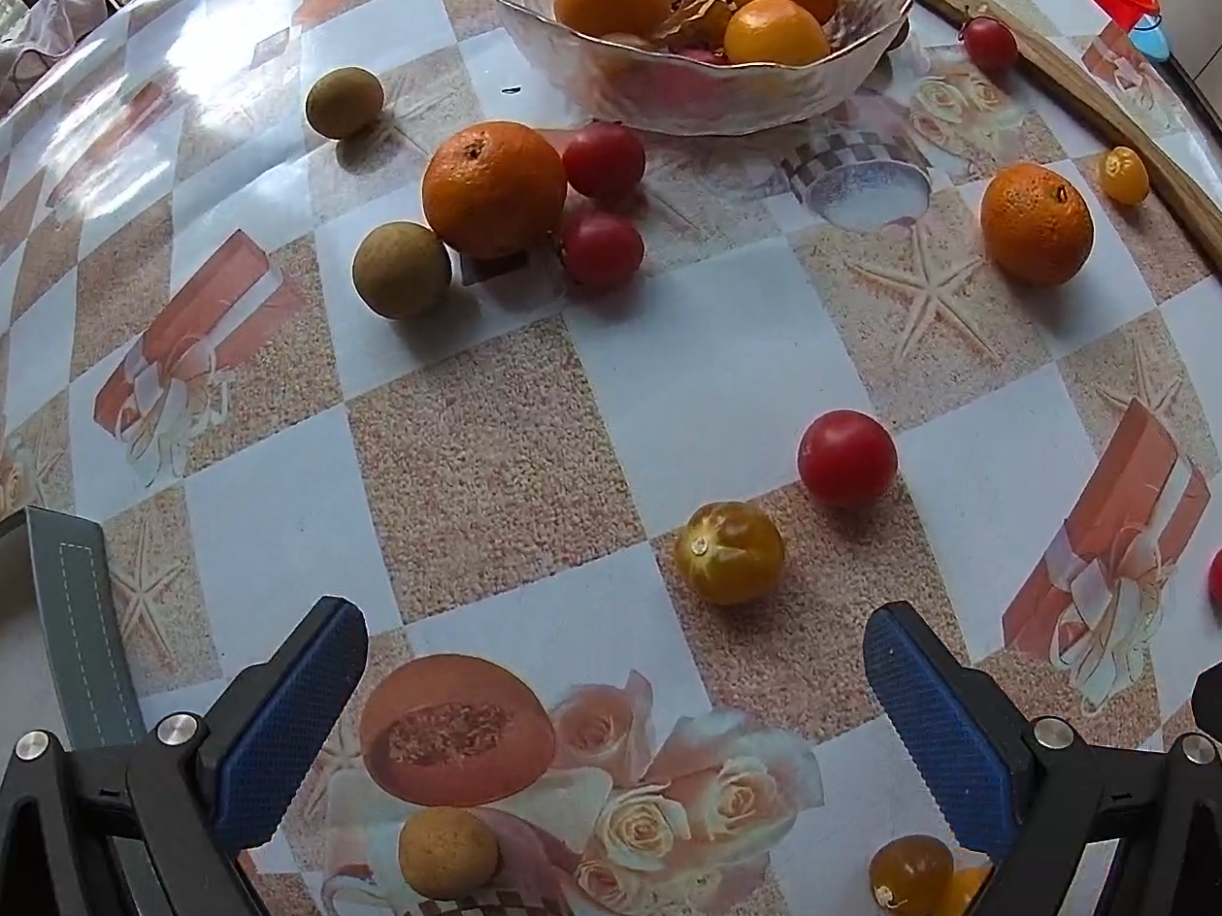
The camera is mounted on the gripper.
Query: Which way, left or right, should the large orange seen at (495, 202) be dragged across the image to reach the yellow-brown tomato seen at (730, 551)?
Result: right
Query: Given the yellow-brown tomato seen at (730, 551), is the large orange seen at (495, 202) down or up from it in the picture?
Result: up
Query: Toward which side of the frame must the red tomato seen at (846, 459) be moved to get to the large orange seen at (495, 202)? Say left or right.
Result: left
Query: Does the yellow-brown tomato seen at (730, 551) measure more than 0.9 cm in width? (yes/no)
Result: yes
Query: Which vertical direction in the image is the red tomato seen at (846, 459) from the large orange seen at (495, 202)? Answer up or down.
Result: down
